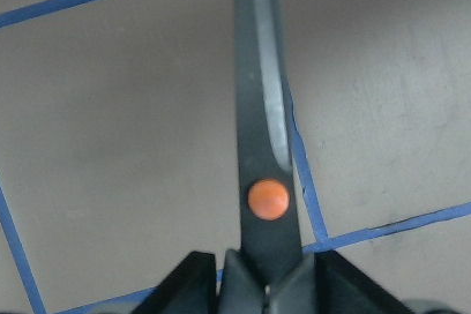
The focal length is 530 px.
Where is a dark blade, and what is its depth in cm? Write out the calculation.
Pixel: (270, 243)
Endpoints: (237, 74), (283, 70)
Span in pixels = √((283 − 237)² + (74 − 70)²) = 46 px
Actual span ≈ 1.1 cm
Distance = focal length × actual span / span in pixels = 530 × 1.1 / 46 = 12.7 cm
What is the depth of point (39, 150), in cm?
41.3
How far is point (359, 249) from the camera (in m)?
0.428
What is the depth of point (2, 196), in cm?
41.9
